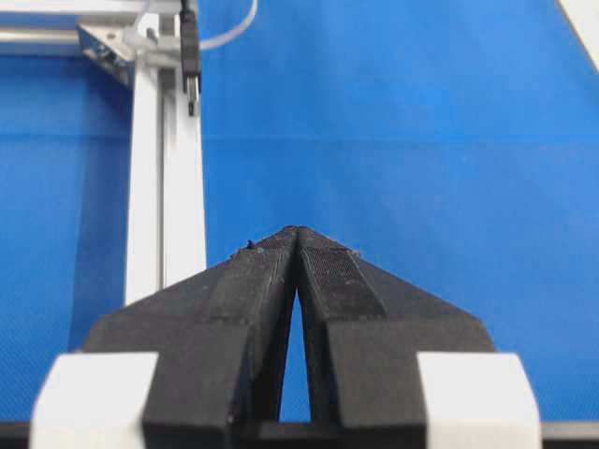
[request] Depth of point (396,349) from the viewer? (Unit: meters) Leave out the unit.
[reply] 0.07
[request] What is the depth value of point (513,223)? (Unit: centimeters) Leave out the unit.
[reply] 30
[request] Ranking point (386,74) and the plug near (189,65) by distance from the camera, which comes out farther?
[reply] point (386,74)
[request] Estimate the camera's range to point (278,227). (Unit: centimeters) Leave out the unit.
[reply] 27
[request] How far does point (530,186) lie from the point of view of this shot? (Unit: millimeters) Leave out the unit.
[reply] 313
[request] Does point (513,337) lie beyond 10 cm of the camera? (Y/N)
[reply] Y
